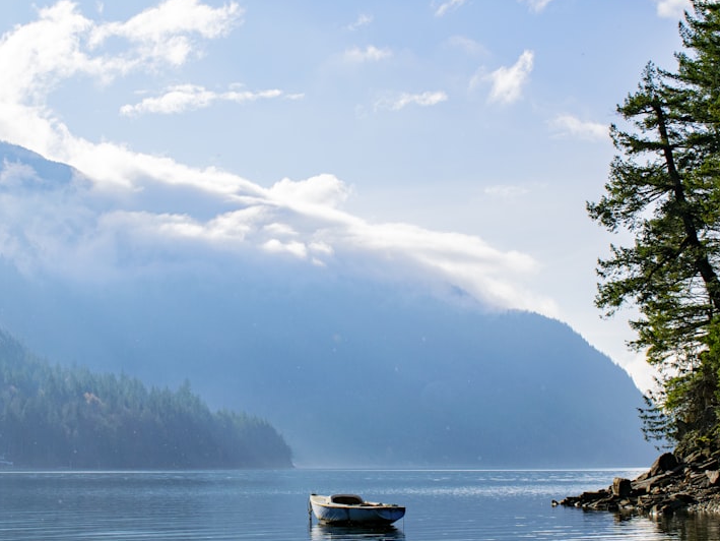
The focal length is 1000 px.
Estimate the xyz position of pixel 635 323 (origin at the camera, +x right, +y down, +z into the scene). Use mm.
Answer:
(17313, 3374, 64016)

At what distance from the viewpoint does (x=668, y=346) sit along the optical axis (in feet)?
206

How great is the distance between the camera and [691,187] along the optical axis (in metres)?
61.3

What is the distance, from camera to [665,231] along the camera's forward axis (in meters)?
62.7

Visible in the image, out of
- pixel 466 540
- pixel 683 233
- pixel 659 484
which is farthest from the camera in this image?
pixel 659 484

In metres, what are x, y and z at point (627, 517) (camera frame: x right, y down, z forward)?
(17.47, 16.15, 66.25)

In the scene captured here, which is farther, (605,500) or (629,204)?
(605,500)

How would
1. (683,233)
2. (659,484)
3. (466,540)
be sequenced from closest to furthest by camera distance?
(466,540) → (683,233) → (659,484)

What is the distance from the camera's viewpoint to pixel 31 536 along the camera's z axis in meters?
55.5

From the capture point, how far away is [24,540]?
2075 inches

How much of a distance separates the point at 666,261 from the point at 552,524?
59.0 feet

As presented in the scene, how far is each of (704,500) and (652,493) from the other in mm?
9330

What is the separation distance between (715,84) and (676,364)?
16.9 metres

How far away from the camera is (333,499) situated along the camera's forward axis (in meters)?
66.6

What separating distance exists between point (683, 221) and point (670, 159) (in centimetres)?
426

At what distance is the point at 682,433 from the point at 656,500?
19.3ft

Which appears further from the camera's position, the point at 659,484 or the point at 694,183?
the point at 659,484

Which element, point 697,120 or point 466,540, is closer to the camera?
point 466,540

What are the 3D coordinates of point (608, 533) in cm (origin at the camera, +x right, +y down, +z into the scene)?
(1308, 1383, 5317)

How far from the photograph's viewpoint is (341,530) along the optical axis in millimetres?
60542

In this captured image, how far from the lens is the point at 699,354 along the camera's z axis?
61516mm

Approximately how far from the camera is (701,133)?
62833 millimetres

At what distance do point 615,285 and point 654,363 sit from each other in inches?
213
